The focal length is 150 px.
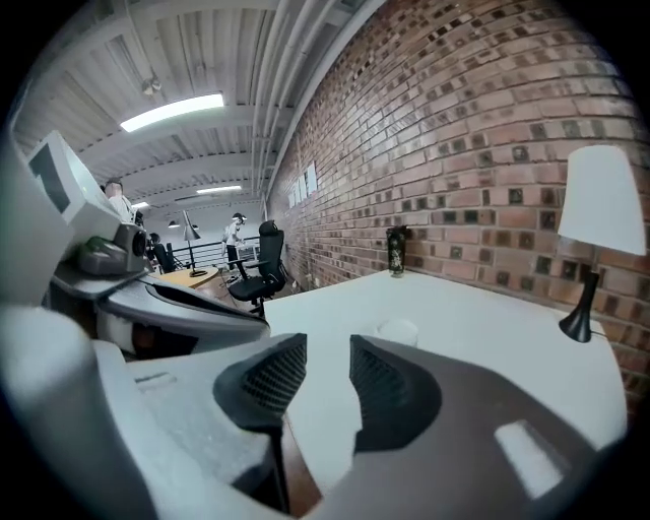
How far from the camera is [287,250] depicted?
10.403ft

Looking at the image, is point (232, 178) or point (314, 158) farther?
point (232, 178)

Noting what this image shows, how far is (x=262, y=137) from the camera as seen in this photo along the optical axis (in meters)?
2.036

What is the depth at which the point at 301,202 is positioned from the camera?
1905 millimetres

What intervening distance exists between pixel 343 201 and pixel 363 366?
3.551ft

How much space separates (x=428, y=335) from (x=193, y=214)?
5825mm

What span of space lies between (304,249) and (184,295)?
2009 millimetres

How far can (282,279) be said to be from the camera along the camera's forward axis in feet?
5.703

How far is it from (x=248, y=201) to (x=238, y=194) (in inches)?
15.71

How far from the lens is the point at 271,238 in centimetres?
174.3

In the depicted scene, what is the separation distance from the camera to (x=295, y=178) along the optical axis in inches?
79.26

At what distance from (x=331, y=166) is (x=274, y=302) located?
1.102 meters

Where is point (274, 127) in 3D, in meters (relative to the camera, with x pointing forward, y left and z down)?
(1.793, 0.759, -1.961)

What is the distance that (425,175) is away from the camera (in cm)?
49.8

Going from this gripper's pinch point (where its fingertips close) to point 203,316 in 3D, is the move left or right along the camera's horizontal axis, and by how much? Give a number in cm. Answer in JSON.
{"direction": "left", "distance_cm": 6.4}

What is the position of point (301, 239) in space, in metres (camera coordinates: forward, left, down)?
(2.150, 0.354, -0.293)

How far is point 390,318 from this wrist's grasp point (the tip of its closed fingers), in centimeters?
29.6

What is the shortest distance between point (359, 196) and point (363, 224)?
178 millimetres

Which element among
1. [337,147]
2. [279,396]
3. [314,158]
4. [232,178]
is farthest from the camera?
[232,178]

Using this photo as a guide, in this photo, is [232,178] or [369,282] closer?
[369,282]

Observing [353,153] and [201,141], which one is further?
[201,141]

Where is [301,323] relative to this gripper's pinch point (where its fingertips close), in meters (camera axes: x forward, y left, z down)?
(0.252, 0.054, 0.104)

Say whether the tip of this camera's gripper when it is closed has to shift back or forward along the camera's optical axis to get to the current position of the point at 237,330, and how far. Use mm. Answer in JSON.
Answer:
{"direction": "back", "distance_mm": 21}

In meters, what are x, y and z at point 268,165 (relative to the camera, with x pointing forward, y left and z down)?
(3.286, 1.407, -2.325)

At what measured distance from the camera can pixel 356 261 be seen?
1.021 metres

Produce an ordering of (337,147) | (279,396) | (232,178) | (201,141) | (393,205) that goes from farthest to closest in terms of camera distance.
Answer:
(232,178) > (201,141) > (337,147) > (393,205) > (279,396)

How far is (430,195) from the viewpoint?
1.643ft
